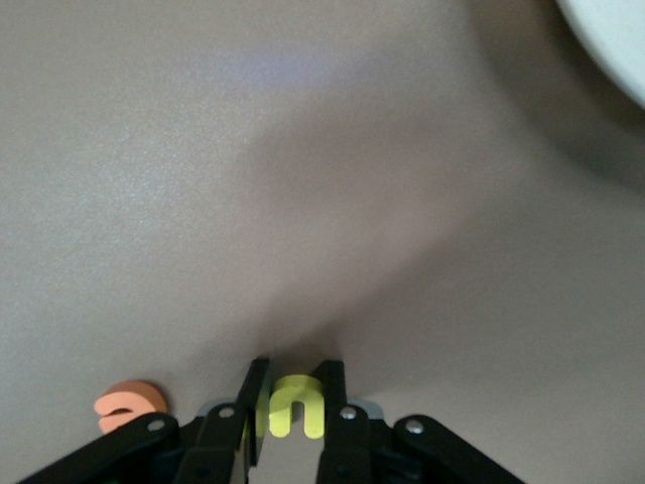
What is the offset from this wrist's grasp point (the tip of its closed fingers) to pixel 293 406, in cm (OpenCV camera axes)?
(-0.2, 0.7, -0.5)

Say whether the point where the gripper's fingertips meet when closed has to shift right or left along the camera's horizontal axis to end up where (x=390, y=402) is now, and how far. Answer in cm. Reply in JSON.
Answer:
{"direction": "right", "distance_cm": 3.7}

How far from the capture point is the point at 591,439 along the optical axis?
16.1cm

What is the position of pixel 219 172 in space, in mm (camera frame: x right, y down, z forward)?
(-38, -25, 138)

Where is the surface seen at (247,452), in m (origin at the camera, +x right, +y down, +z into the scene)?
(-0.024, 0.064, 0.120)

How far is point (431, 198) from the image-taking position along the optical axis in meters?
0.139

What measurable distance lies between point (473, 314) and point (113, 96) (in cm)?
15.2

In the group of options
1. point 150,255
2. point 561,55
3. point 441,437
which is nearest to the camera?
point 441,437

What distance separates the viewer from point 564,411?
158 mm

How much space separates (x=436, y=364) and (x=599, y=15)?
0.407 feet

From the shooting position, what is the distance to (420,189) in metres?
0.138

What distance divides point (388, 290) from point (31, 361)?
0.482 feet

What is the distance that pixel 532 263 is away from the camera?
143 millimetres

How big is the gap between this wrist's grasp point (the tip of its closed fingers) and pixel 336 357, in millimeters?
23

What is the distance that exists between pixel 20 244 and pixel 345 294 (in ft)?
0.407

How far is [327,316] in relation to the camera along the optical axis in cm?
15.0

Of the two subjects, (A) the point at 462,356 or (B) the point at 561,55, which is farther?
(A) the point at 462,356

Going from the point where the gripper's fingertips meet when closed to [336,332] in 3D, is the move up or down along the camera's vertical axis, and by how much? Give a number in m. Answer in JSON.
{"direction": "up", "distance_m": 0.025}

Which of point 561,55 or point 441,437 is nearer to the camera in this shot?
point 441,437

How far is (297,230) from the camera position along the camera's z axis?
0.142 metres

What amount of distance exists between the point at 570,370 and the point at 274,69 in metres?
0.160

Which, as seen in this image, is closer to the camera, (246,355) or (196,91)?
(196,91)

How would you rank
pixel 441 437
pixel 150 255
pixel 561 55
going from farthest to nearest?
pixel 150 255
pixel 561 55
pixel 441 437

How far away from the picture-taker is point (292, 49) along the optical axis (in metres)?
0.128

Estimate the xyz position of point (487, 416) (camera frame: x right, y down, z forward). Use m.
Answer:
(0.067, 0.071, 0.159)

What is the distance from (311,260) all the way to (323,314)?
22mm

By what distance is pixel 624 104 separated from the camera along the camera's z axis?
0.420 feet
